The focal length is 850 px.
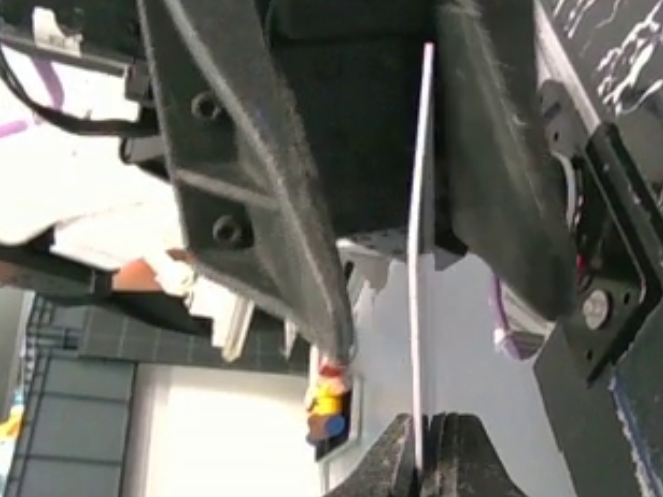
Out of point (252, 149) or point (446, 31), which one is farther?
point (446, 31)

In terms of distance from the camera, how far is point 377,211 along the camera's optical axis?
0.23m

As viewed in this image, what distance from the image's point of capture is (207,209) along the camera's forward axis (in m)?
0.21

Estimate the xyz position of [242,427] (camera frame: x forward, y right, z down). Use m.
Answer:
(2.693, -0.274, 0.561)

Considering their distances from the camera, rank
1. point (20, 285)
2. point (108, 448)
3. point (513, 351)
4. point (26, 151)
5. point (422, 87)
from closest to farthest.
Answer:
1. point (422, 87)
2. point (26, 151)
3. point (513, 351)
4. point (20, 285)
5. point (108, 448)

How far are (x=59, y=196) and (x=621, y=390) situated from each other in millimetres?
294

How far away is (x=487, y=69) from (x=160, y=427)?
2.60 m

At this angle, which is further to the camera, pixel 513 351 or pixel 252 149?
pixel 513 351

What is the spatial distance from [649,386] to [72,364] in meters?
2.51

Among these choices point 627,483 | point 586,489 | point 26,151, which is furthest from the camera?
point 26,151

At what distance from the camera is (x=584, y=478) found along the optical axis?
0.40 metres

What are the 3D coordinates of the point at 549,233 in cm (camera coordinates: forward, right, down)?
(16.2, 4.3, -0.3)

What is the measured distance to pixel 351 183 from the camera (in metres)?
0.23

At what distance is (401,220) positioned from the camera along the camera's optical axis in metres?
0.23

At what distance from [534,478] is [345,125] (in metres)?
0.31

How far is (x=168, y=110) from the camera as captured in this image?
8.09 inches

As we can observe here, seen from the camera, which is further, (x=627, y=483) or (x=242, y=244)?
(x=627, y=483)

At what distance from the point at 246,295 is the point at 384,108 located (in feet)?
0.21

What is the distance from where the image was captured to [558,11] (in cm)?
53.7

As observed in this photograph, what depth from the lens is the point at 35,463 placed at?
2.60 meters

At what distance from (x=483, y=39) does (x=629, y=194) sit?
9.86 inches

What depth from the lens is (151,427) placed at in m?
2.65

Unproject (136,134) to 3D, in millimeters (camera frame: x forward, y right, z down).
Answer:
(367, -77, -45)
